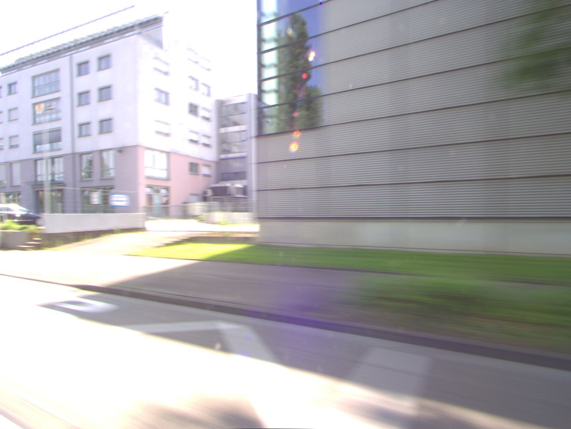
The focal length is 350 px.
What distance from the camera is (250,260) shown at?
34.6 ft

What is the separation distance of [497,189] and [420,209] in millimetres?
2194

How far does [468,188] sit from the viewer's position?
36.1 ft

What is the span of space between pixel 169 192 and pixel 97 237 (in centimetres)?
1730

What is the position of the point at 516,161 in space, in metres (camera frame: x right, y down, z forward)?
(6.63, -1.47, 10.44)

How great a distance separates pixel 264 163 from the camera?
571 inches

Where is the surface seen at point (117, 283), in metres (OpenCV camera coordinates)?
(-3.74, 1.48, 7.62)

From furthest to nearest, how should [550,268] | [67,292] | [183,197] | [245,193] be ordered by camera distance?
1. [245,193]
2. [183,197]
3. [550,268]
4. [67,292]

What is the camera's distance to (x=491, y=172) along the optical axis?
423 inches

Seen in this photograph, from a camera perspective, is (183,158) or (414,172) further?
(183,158)

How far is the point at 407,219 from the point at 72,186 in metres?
35.0

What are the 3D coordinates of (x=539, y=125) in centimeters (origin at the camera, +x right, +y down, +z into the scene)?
(711, -240, 1022)

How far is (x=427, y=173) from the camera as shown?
1158 centimetres

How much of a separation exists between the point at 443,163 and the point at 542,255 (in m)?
3.65

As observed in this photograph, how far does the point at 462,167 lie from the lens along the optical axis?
11098mm

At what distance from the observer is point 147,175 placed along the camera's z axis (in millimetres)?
32466

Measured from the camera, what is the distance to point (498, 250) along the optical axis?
421 inches

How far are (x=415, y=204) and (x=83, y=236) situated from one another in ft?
51.9

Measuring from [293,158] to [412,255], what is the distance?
5.79m

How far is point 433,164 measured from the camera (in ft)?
37.8

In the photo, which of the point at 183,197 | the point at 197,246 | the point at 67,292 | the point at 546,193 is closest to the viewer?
the point at 67,292

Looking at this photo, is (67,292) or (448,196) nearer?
(67,292)

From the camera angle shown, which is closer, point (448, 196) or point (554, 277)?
point (554, 277)
